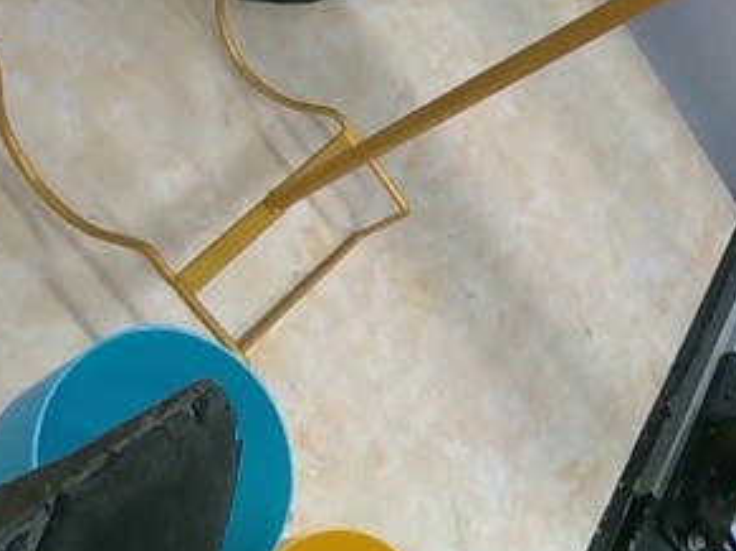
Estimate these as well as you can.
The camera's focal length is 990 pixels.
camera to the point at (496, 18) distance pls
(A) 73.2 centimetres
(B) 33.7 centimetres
A
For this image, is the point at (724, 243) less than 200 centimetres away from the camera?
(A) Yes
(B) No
A
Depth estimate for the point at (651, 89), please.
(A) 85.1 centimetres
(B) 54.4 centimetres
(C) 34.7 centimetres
A
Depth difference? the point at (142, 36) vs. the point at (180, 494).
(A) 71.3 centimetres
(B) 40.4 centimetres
B
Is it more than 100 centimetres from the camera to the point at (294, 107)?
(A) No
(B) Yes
A
